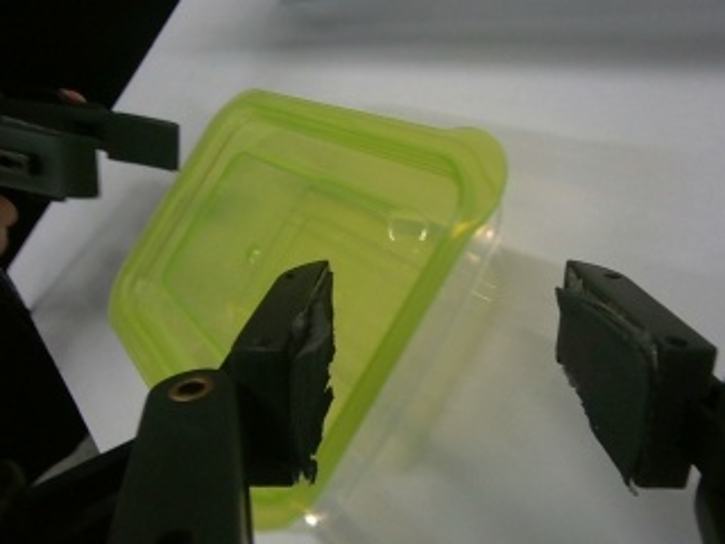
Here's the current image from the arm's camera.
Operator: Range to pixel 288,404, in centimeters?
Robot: Approx. 7.3 cm
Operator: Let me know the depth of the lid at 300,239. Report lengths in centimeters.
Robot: Approx. 22.0 cm
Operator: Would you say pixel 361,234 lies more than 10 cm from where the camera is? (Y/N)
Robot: Y
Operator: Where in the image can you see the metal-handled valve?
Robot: I can't answer that: there isn't a metal-handled valve in the photo.
